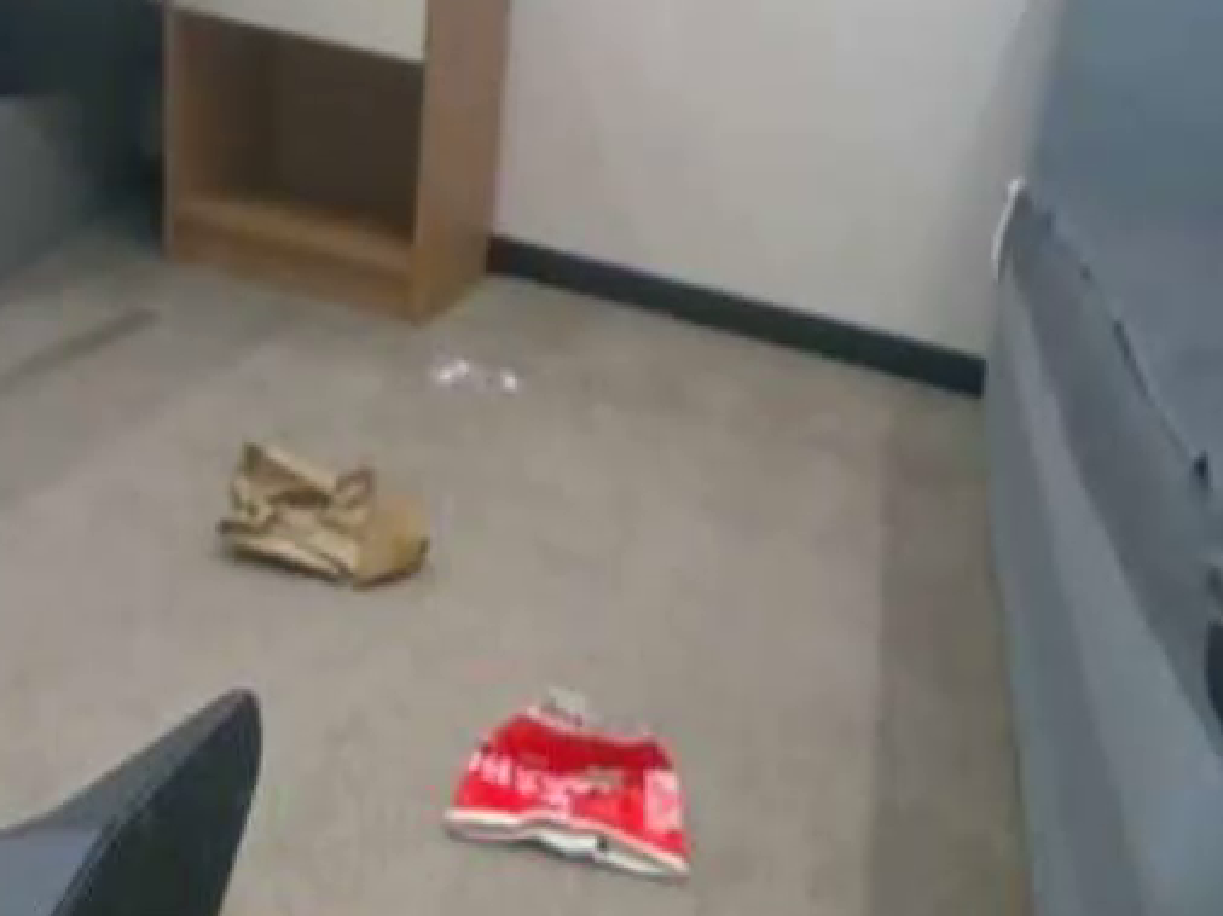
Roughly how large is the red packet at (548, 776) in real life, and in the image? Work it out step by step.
Real size ≈ 15.4 cm
Opposite edges: (471, 759), (683, 806)
Size in pixels = √((683 − 471)² + (806 − 759)²) = 217 px
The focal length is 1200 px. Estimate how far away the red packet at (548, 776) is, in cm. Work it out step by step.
Depth = focal length × real size / size in pixels = 1200 × 15.4 / 217 = 85.2 cm
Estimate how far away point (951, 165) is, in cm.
180.5
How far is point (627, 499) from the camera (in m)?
1.336
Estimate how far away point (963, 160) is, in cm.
179.9
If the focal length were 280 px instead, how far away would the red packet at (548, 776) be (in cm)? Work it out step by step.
Depth = focal length × real size / size in pixels = 280 × 15.4 / 217 = 19.9 cm
